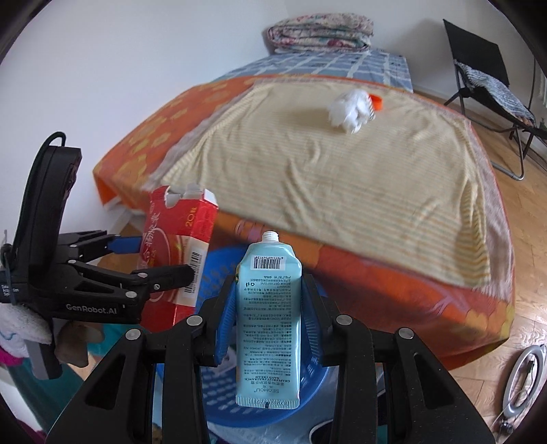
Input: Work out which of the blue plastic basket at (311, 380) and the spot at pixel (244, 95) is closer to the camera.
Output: blue plastic basket at (311, 380)
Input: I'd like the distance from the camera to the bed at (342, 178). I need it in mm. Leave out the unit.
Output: 258
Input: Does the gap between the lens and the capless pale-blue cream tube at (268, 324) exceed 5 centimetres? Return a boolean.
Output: True
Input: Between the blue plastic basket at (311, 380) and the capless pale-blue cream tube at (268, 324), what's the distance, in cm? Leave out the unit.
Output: 15.1
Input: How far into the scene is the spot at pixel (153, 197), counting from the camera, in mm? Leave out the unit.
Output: 203
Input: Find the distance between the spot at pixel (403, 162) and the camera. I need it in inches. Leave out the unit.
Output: 10.1
